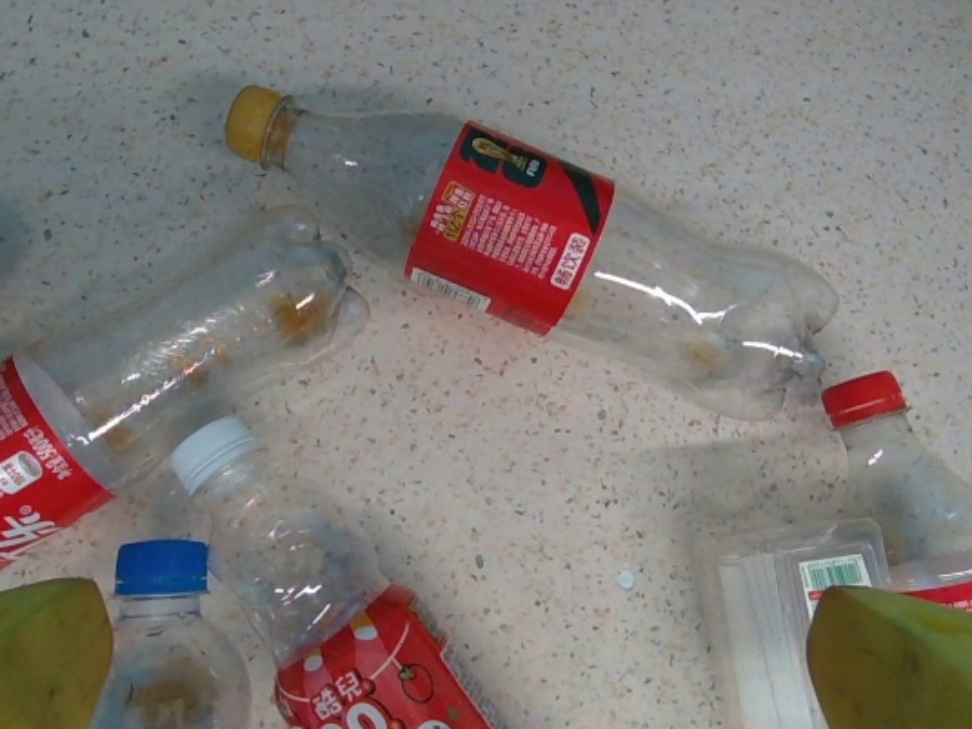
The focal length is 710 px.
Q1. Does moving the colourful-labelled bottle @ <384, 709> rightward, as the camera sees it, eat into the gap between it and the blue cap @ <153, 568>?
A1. no

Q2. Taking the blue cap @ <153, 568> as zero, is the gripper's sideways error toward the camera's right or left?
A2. right

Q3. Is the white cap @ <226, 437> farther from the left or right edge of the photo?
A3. right

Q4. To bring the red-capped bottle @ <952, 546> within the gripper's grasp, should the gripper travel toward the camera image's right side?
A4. yes

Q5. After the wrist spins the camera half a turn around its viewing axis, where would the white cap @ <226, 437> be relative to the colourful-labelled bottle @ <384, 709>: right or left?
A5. right

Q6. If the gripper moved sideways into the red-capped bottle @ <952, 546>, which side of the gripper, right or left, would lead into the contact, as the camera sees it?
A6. right

